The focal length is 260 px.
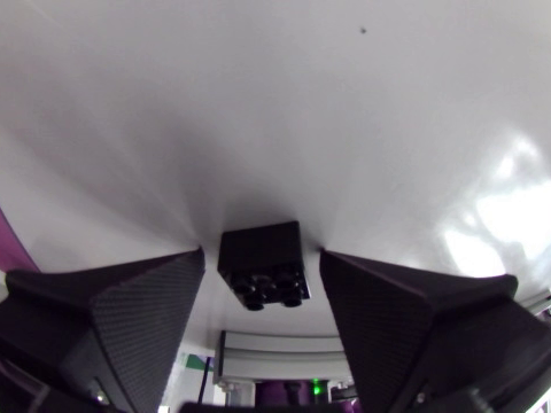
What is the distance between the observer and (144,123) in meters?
0.072

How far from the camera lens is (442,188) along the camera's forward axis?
0.094 metres

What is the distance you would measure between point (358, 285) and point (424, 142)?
0.053 metres

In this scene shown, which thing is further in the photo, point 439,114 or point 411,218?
point 411,218

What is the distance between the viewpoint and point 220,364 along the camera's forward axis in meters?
0.172

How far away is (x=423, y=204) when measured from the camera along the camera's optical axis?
3.96 inches

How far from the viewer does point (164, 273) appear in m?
0.072

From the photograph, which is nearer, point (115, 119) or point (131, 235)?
point (115, 119)

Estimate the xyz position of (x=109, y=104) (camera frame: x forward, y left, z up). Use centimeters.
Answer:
(6.6, 5.3, 3.2)

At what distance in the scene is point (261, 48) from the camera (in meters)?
0.059

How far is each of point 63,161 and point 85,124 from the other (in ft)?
0.082

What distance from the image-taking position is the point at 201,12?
5.2 centimetres

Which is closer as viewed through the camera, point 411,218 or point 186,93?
point 186,93

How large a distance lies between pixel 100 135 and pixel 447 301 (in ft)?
0.363

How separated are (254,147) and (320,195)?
0.031m

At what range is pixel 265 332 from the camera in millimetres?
193

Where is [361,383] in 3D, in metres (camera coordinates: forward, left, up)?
(0.071, -0.030, -0.061)

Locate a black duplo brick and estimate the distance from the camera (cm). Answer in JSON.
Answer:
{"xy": [263, 263], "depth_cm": 9.2}
